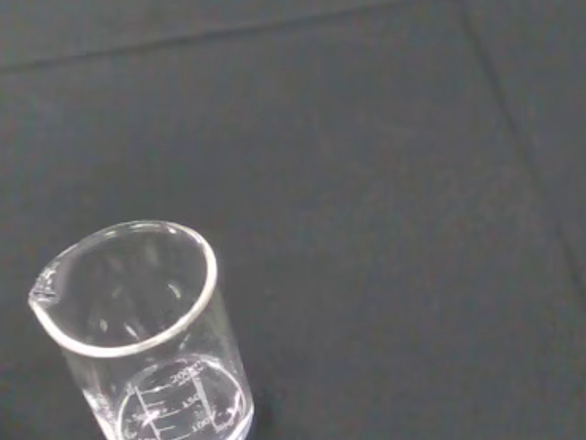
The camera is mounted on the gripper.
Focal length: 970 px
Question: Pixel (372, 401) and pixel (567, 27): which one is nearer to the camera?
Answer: Pixel (372, 401)

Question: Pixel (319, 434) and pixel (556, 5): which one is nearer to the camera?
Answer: Pixel (319, 434)

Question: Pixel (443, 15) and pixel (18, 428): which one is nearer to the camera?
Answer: Pixel (18, 428)

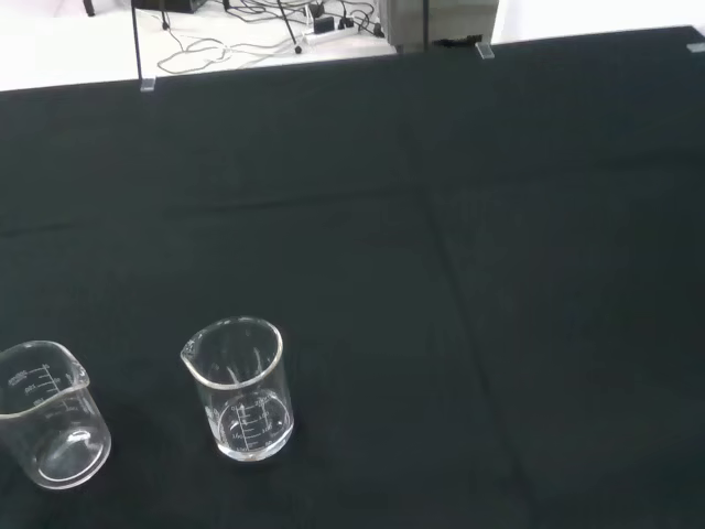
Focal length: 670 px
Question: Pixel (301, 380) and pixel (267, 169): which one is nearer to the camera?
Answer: Pixel (301, 380)

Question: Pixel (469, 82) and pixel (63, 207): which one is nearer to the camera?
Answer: Pixel (63, 207)

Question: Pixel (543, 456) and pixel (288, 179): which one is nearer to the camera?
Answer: Pixel (543, 456)

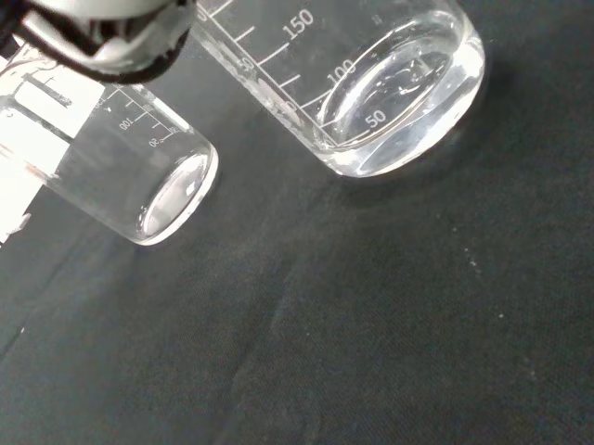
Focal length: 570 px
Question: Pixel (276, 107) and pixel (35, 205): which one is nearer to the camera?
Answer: Pixel (276, 107)

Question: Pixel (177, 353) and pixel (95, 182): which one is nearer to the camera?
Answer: Pixel (177, 353)

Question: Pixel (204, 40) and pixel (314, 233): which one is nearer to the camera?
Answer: Pixel (204, 40)

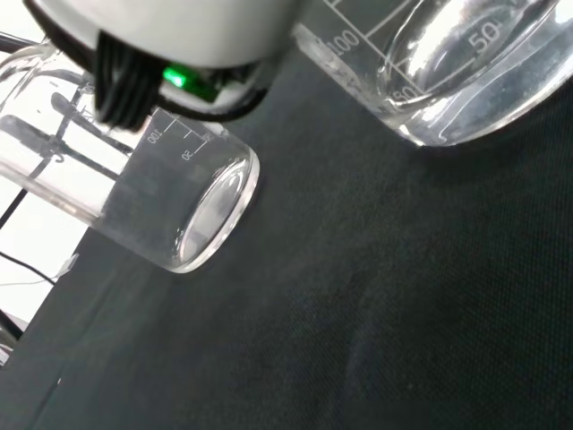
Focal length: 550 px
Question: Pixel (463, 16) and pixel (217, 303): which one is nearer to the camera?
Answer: Pixel (463, 16)

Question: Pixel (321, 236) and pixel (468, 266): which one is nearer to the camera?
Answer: Pixel (468, 266)

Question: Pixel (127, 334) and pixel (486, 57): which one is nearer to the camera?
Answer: Pixel (486, 57)

